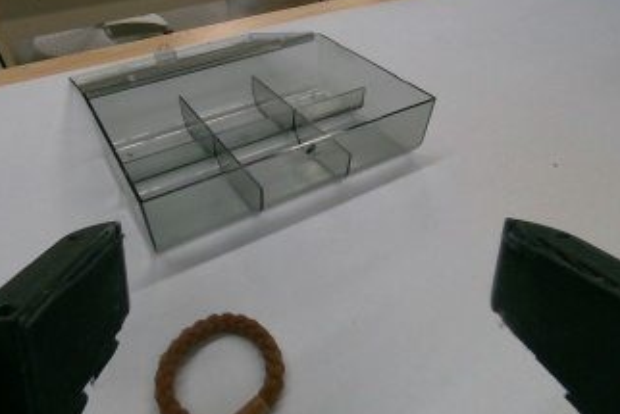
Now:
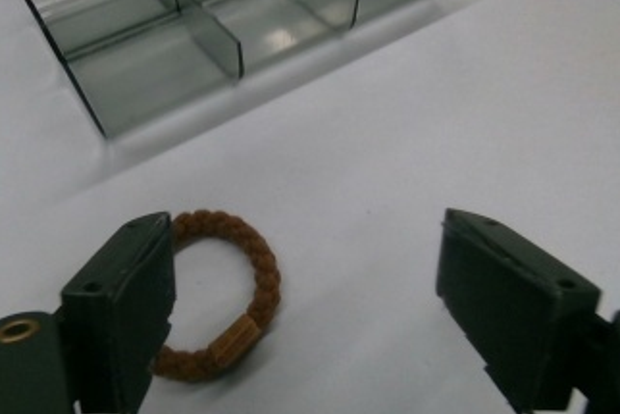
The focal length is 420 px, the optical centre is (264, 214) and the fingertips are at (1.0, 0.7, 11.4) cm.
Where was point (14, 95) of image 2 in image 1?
[85, 212]
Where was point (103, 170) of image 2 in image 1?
[150, 276]
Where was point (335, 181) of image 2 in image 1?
[330, 296]
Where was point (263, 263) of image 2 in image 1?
[272, 357]
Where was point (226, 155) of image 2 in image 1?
[247, 270]
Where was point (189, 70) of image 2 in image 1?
[222, 202]
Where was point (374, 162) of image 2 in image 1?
[361, 282]
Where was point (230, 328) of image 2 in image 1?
[245, 406]
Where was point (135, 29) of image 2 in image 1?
[182, 169]
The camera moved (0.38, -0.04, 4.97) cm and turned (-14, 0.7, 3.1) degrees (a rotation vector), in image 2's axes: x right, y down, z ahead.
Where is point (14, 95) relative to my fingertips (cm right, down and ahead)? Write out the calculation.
Same point in image 1: (85, 212)
Lens distortion: small
Corrected for the turn = (85, 212) rotated by (14, -0.7, -3.1) degrees = (71, 117)
Shift in x = 71 - 14 = 57 px
Pixels from centre = 71 - 264 = -193 px
Depth = (focal length × move right - pixels from centre × move ahead) / shift = (420 × 0.38 - (-193) × 4.97) / 57 = (159.6 - (-959.21)) / 57 = 1118.81 / 57 = 19.6 cm
Right of the camera = (x - centre x) × depth / focal length = (14 - 264) × 19.6 / 420 = -11.7 cm
Down from the camera = (y - centre y) × depth / focal length = (95 - 214) × 19.6 / 420 = -5.6 cm
From the fingertips = (right, down, depth) - fingertips = (-11.7, -5.6, 19.6) - (1.0, 0.7, 11.4) = (-12.7, -6.3, 8.2) cm
Would closing now pinch that exact spot? no
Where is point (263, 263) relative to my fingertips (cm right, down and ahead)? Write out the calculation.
Same point in image 1: (272, 357)
Lens distortion: small
Corrected for the turn = (272, 357) rotated by (14, -0.7, -3.1) degrees = (271, 249)
Shift in y = 249 - 263 = -14 px
Pixels from centre = 249 - 214 = 35 px
Depth = (focal length × move down - pixels from centre × move ahead) / shift = (420 × (-0.04) - 35 × 4.97) / (-14) = (-16.8 - 173.95) / (-14) = -190.75 / (-14) = 13.6 cm
Right of the camera = (x - centre x) × depth / focal length = (263 - 264) × 13.6 / 420 = 0.0 cm
Down from the camera = (y - centre y) × depth / focal length = (263 - 214) × 13.6 / 420 = 1.6 cm
From the fingertips = (right, down, depth) - fingertips = (0.0, 1.6, 13.6) - (1.0, 0.7, 11.4) = (-1.0, 0.9, 2.2) cm
Would closing now pinch that exact spot? no
